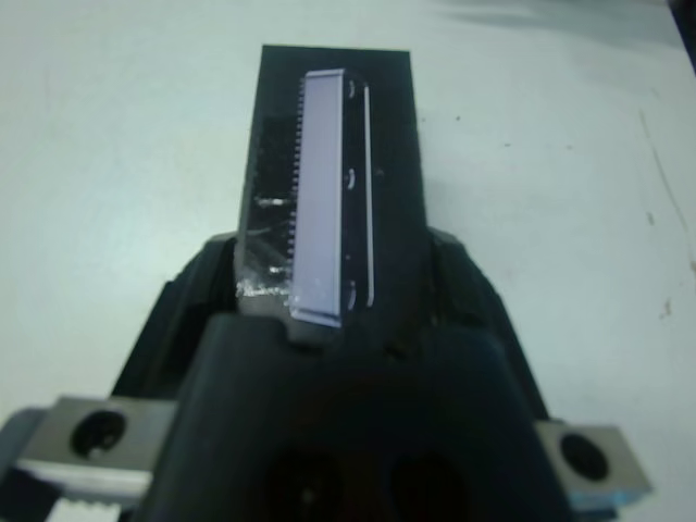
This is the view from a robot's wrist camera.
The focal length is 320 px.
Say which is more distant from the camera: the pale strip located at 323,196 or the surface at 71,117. surface at 71,117
